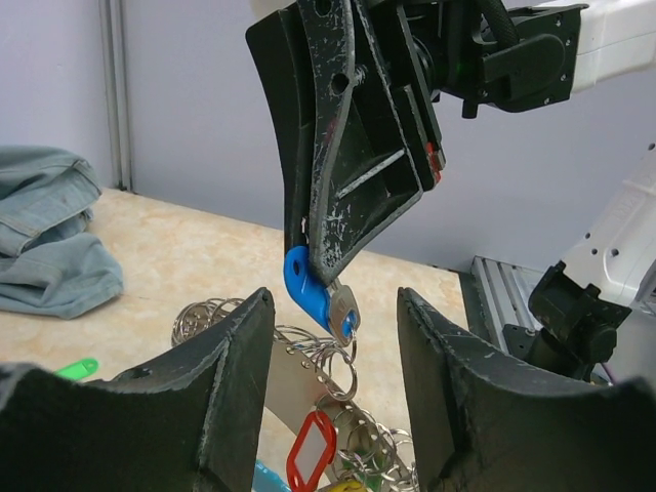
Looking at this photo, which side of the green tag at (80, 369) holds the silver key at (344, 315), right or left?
Right.
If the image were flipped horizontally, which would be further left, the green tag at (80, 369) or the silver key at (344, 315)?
The silver key.
